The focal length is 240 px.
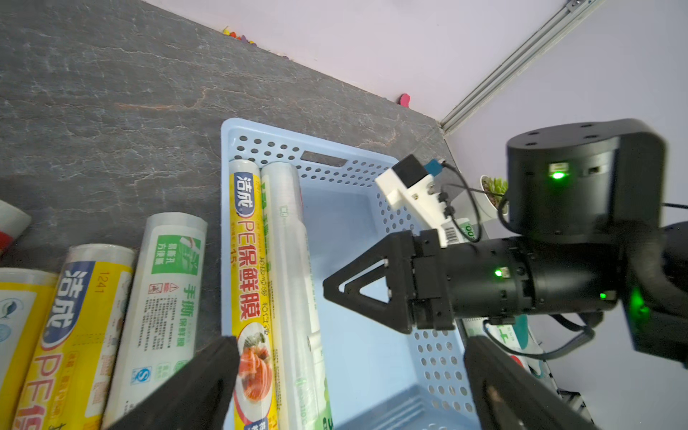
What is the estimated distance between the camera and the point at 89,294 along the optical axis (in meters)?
0.171

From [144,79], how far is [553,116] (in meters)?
0.832

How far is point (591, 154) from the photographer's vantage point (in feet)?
0.408

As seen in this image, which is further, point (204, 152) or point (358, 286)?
point (204, 152)

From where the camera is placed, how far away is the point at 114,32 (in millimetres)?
305

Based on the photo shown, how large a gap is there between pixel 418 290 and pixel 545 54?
79.0cm

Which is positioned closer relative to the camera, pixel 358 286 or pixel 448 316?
pixel 448 316

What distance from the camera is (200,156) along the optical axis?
29.7 cm

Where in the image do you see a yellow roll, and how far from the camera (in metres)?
(248, 283), 0.227 metres

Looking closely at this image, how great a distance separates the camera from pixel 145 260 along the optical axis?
19.4 cm

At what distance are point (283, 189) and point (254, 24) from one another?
341 mm

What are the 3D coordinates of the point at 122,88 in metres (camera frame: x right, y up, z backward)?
(-0.261, 0.135, -0.281)

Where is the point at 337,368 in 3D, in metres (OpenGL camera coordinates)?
(-0.010, -0.168, -0.278)

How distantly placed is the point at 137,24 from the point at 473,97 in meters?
0.803

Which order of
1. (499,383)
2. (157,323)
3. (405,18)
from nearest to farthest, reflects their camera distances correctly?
(499,383) → (157,323) → (405,18)

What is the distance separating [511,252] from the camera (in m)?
0.168

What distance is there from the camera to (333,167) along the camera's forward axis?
1.115ft

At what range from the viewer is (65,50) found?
266 millimetres
